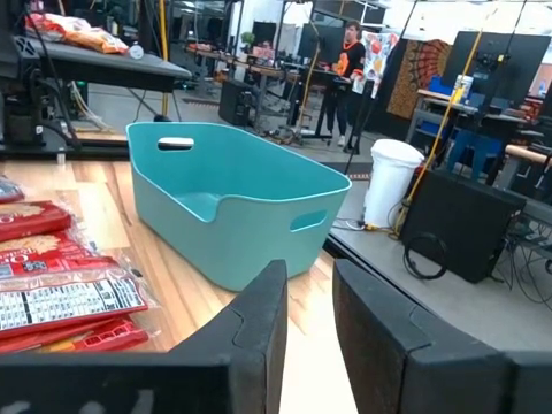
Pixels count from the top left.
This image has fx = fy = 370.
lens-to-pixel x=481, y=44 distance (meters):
2.59
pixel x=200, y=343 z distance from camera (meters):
0.06
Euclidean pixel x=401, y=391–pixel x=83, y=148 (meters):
0.73
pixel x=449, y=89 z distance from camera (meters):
2.87
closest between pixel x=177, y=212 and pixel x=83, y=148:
pixel x=177, y=212
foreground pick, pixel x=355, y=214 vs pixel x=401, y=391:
pixel x=401, y=391
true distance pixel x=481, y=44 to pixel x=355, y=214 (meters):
1.51
